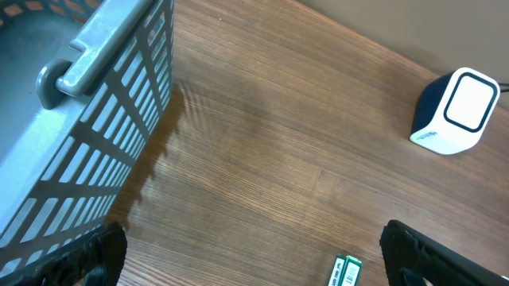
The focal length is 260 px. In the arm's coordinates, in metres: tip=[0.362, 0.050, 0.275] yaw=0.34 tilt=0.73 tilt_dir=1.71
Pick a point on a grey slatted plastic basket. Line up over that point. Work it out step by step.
Grey slatted plastic basket: pixel (85, 71)
Where the gripper would land: (217, 216)
Gap right in the image ≈ -0.069 m
Gap up in the image ≈ 0.063 m
Image right, in the arm's axes = (cos(yaw), sin(yaw)) = (cos(0.34), sin(0.34)) = (0.943, 0.333)
Image up, in the arm's axes = (-sin(yaw), cos(yaw)) = (-0.333, 0.943)
Move = gap right × image right + gap up × image up = -0.069 × (0.943, 0.333) + 0.063 × (-0.333, 0.943) = (-0.086, 0.036) m
New position = tip + move = (0.362, 0.050) + (-0.086, 0.036) = (0.276, 0.086) m
Length of the move = √((-0.086)² + 0.036²) = 0.093 m
Lined up before moving (within 0.02 m)? 0.093 ≥ 0.02, so no
